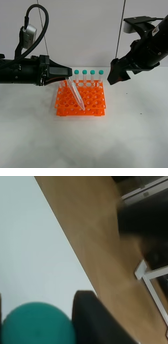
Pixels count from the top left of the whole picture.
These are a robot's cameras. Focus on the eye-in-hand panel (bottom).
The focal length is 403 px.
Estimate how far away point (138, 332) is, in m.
2.38
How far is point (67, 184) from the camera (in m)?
2.33
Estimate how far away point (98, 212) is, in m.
2.55
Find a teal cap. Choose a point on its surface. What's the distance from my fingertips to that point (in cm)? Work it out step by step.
Where the fingertips would meet: pixel (36, 320), depth ≈ 12.4 cm
Teal cap: pixel (38, 340), depth ≈ 10.4 cm
Ahead = object depth − fingertip depth = 10.4 − 12.4 = -2.0 cm
Right of the fingertips ≈ 0.0 cm
Down from the fingertips ≈ 0.0 cm
Straight-line distance = √(ahead² + right² + down²) = √((-2.0)² + 0.0² + 0.0²) = 2.0 cm
